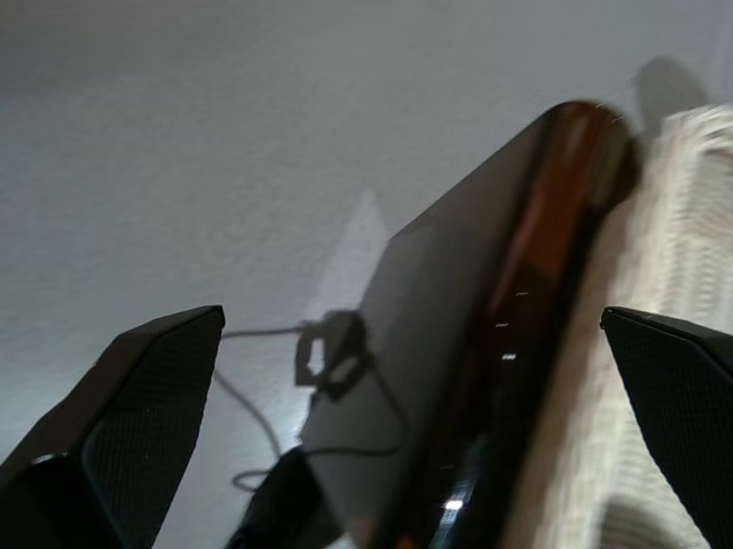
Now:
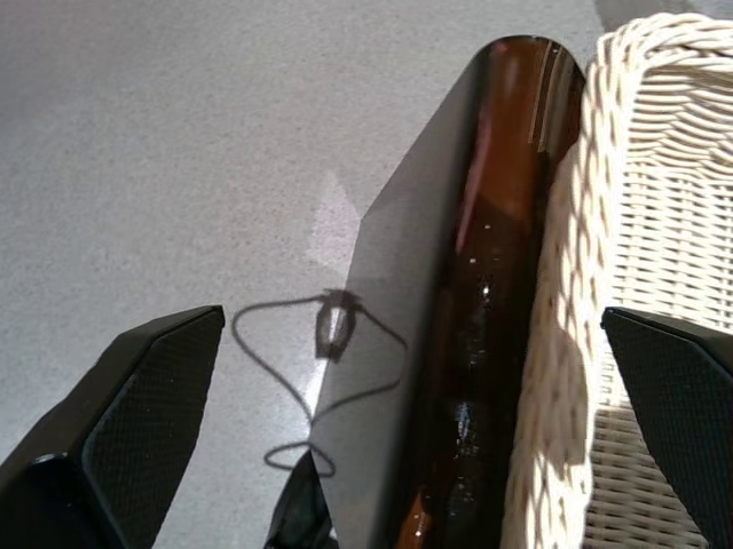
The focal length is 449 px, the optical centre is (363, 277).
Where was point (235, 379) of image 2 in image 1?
[238, 364]
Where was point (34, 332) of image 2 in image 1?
[56, 279]
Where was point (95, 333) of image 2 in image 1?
[115, 292]
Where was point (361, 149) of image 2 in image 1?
[401, 175]
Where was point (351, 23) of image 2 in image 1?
[414, 60]
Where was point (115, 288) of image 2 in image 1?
[143, 254]
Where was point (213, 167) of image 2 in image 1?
[261, 162]
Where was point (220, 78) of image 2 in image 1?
[284, 83]
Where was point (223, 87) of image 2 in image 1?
[286, 92]
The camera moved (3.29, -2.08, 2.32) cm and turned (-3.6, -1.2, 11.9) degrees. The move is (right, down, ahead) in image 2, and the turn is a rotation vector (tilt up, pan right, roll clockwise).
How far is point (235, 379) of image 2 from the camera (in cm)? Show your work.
Same point in image 1: (238, 364)
Lens distortion: small
Corrected for the turn = (238, 364) rotated by (3.6, 1.2, -11.9) degrees = (267, 357)
Disparity in x = 267 - 235 = 32 px
Pixels from centre = 267 - 363 = -96 px
Depth = (focal length * move right - pixels from centre * move ahead) / disparity = (449 * 3.29 - (-96) * 2.32) / 32 = (1477.21 - (-222.72)) / 32 = 1699.93 / 32 = 53.1 cm
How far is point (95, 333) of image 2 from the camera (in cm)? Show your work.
Same point in image 1: (115, 292)
Lens distortion: small
Corrected for the turn = (115, 292) rotated by (3.6, 1.2, -11.9) degrees = (133, 313)
Disparity in x = 133 - 95 = 38 px
Pixels from centre = 133 - 363 = -230 px
Depth = (focal length * move right - pixels from centre * move ahead) / disparity = (449 * 3.29 - (-230) * 2.32) / 38 = (1477.21 - (-533.6)) / 38 = 2010.81 / 38 = 52.9 cm
